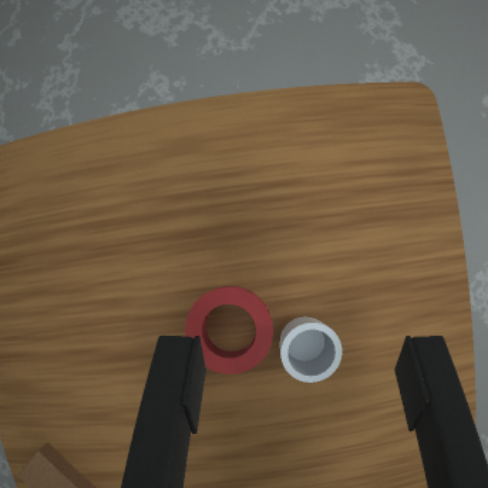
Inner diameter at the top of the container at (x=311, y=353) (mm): 26
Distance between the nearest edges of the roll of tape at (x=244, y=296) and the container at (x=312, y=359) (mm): 5
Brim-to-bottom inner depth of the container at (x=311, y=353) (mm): 32
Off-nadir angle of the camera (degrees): 4
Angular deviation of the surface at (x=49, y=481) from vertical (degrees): 90
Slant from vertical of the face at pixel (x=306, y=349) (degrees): 90
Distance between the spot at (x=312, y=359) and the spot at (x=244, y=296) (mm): 61
